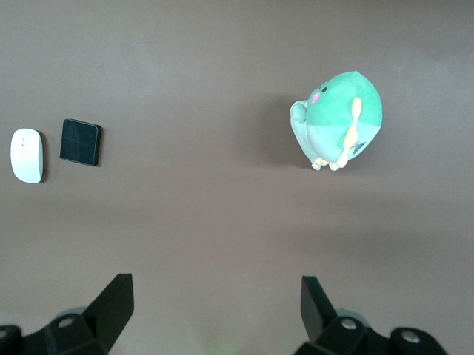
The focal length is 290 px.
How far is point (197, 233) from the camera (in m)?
0.608
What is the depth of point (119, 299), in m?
0.133
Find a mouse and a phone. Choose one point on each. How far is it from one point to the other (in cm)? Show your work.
Mouse: at (26, 156), depth ≈ 57.7 cm
Phone: at (79, 142), depth ≈ 57.3 cm
Gap in the image plane ≈ 11.5 cm
Depth gap = 57.7 − 57.3 = 0.4 cm
Total distance = √(gap in the image plane² + depth gap²) = √(11.5² + 0.4²) = 11.5 cm
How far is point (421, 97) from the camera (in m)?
0.531
